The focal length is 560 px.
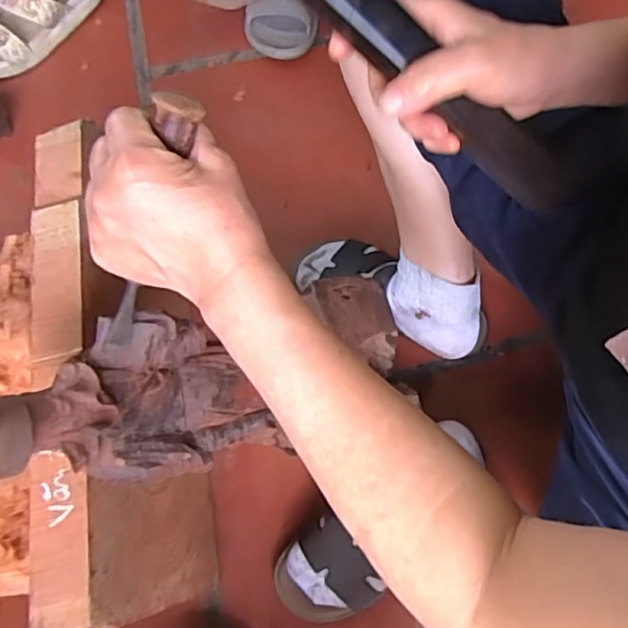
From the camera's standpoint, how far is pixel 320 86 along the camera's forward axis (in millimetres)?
781

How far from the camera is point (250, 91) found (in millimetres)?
796

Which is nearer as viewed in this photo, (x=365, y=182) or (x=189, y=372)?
(x=189, y=372)

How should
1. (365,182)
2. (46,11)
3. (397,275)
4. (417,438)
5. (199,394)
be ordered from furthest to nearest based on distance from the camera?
(46,11) → (365,182) → (397,275) → (199,394) → (417,438)

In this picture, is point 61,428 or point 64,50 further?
point 64,50

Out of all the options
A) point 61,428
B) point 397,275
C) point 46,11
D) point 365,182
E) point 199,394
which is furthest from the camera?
point 46,11

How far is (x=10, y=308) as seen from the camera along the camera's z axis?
1.539 ft

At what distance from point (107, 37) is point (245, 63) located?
0.218 m

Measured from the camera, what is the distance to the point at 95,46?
84.7cm

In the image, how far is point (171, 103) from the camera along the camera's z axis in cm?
29.5

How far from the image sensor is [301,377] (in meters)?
0.285

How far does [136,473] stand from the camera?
1.277ft

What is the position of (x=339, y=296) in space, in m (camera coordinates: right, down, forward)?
(0.026, -0.018, 0.529)

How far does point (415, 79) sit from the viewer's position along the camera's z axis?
28.1 cm

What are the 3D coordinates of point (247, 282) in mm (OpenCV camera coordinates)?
(-33, -17, 298)

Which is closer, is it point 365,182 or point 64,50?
point 365,182

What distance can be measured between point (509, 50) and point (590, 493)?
31.7 cm

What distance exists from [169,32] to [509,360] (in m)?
0.719

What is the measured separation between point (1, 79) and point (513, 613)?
895 millimetres

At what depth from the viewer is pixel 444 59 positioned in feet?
0.903

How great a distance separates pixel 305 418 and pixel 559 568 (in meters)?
0.130

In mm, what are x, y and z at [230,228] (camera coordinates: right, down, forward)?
(-42, -46, 303)

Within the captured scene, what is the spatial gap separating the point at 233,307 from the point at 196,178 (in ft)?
0.231
